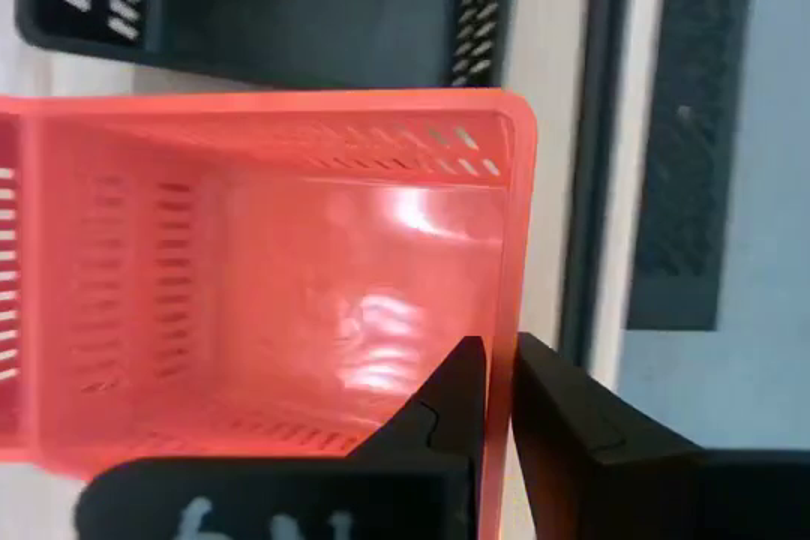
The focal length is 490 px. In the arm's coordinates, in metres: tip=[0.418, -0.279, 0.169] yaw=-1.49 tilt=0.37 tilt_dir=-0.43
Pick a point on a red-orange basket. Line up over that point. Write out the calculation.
Red-orange basket: at (258, 246)
Spot straight below the gripper: (440, 313)
Error right in the image ~ -0.070 m
Error up in the image ~ 0.025 m
Image right, in the arm's axes = (cos(yaw), sin(yaw)) = (cos(-1.49), sin(-1.49)) = (0.081, -0.997)
Image up, in the arm's axes = (-sin(yaw), cos(yaw)) = (0.997, 0.081)
Move = error right * image right + error up * image up = -0.070 * (0.081, -0.997) + 0.025 * (0.997, 0.081) = (0.019, 0.072) m
Goal = tip + move = (0.418, -0.279) + (0.019, 0.072) = (0.437, -0.207) m
Distance to move = sqrt(0.019**2 + 0.072**2) = 0.074 m
Lined up before the move (within 0.02 m)? 0.074 >= 0.02, so no
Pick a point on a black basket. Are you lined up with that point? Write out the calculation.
Black basket: at (288, 44)
Spot straight below the gripper: (440, 313)
Error right in the image ~ -0.063 m
Error up in the image ~ 0.119 m
Image right, in the arm's axes = (cos(yaw), sin(yaw)) = (cos(-1.49), sin(-1.49)) = (0.081, -0.997)
Image up, in the arm's axes = (-sin(yaw), cos(yaw)) = (0.997, 0.081)
Move = error right * image right + error up * image up = -0.063 * (0.081, -0.997) + 0.119 * (0.997, 0.081) = (0.114, 0.072) m
Goal = tip + move = (0.418, -0.279) + (0.114, 0.072) = (0.532, -0.207) m
Distance to move = sqrt(0.114**2 + 0.072**2) = 0.135 m
Lined up (within 0.02 m)? 0.135 >= 0.02, so no
